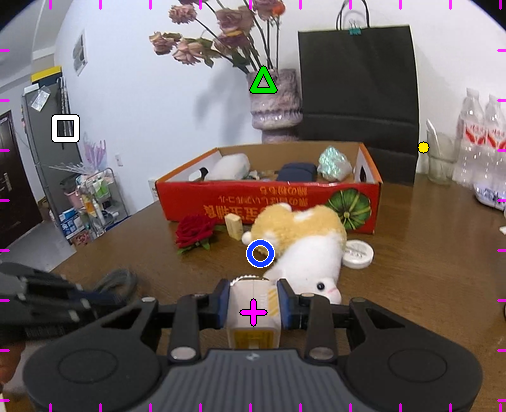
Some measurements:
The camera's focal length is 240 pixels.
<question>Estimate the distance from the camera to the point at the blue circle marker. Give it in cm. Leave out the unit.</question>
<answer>27.4</answer>
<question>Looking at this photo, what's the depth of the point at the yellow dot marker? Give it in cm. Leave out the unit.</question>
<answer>41.3</answer>
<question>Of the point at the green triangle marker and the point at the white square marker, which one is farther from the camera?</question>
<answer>point at the white square marker</answer>
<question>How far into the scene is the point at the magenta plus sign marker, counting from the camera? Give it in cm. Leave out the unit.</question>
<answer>10.8</answer>
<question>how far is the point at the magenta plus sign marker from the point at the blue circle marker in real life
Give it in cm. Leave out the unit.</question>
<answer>16.7</answer>
